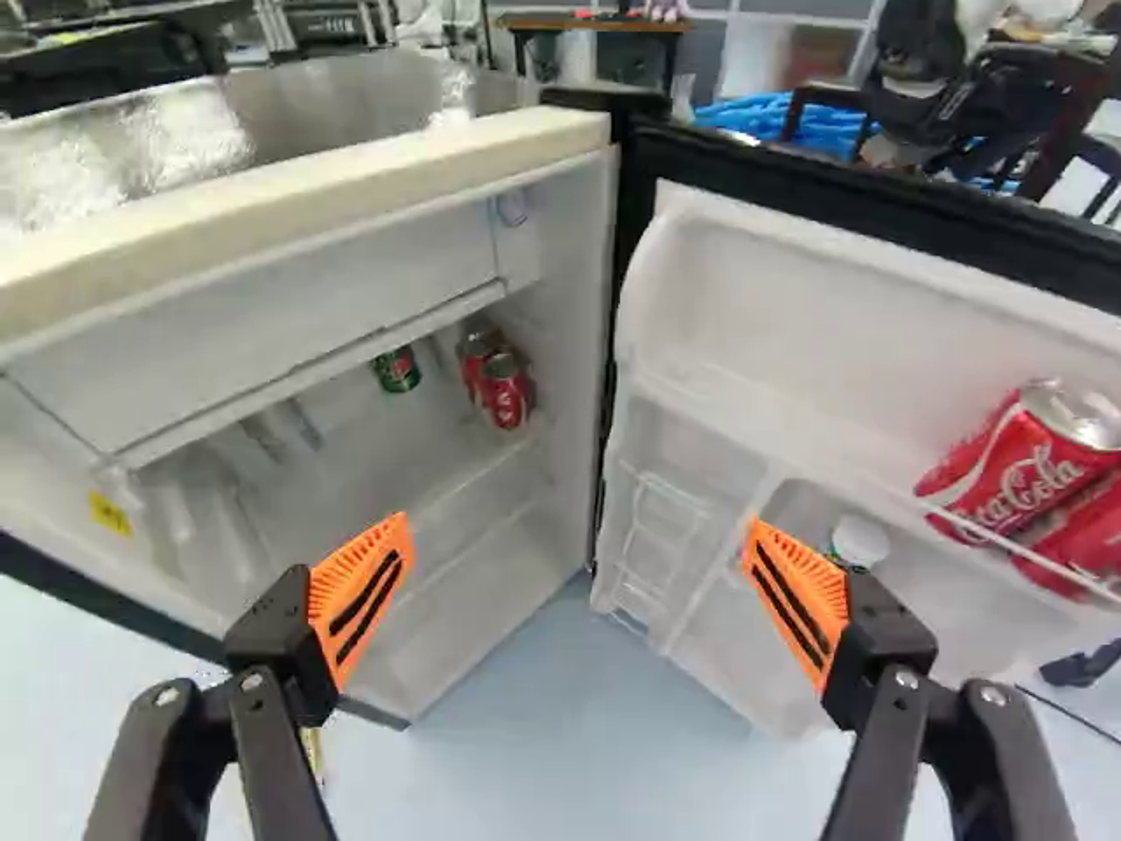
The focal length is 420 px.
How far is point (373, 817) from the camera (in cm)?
62.3
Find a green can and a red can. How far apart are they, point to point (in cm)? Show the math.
Green can: pixel (398, 375), depth: about 64.6 cm
Red can: pixel (1048, 438), depth: about 21.3 cm
Offset in the image plane: about 53.7 cm
Depth offset = 64.6 - 21.3 = 43.3 cm
Total distance = sqrt(offset in the image plane^2 + depth offset^2) = sqrt(53.7^2 + 43.3^2) = 69.0 cm
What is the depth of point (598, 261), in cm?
37.9
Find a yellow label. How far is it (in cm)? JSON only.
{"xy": [102, 512], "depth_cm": 25.1}
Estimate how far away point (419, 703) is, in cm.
71.2
